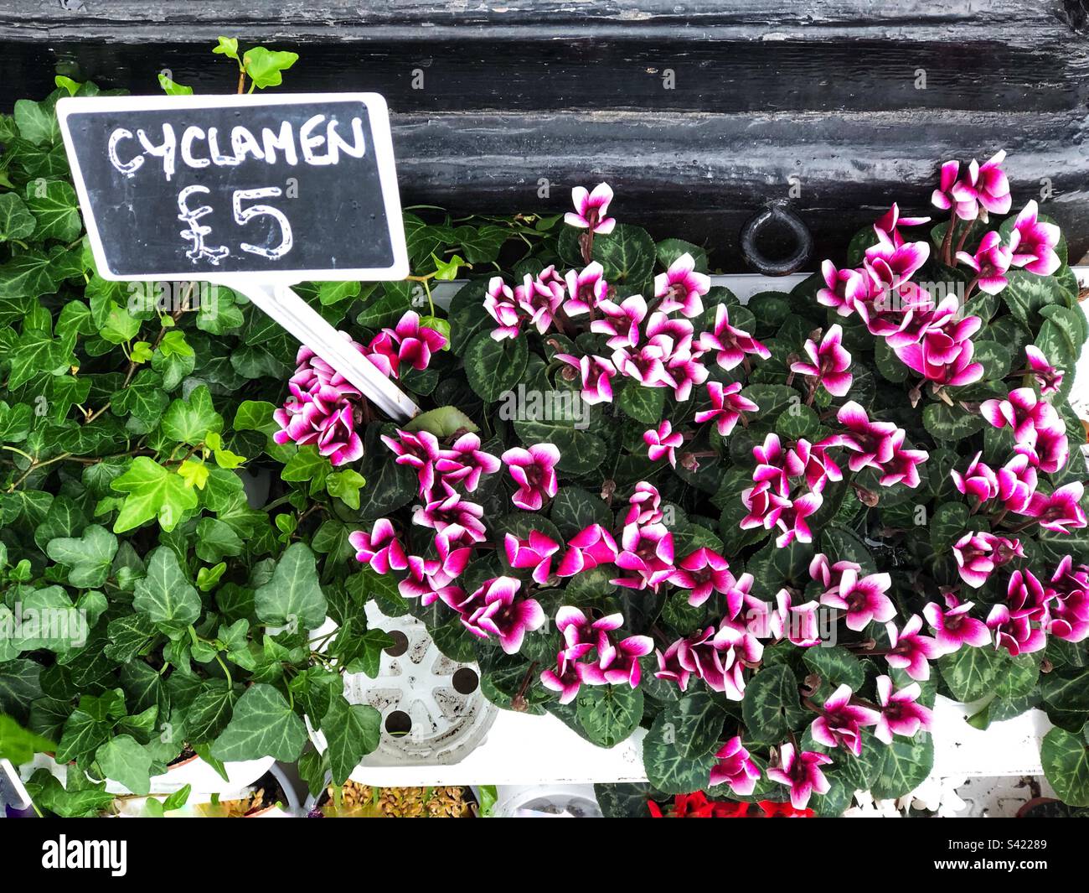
> Find the distance between the white plastic pot at (416, 703) and the metal ring handle at (774, 220). A rough figure will do. Write numbers in words.
Thirty-eight centimetres
> Find the distance between the surface at (511, 129) and the ivy leaf at (261, 729). A rough figure will do. Write numbers in words.
Thirty-eight centimetres
> Find the distance between the surface at (562, 152) and the surface at (1070, 752). A rough figure will do. Write numbers in words.
Forty-five centimetres
> How far back from the lens is the ivy leaf at (261, 729)? A rough figure will do. Write numbers in words.
Fifty-nine centimetres
> From the camera's point of view, is the metal ring handle more than 58 centimetres away?
Yes
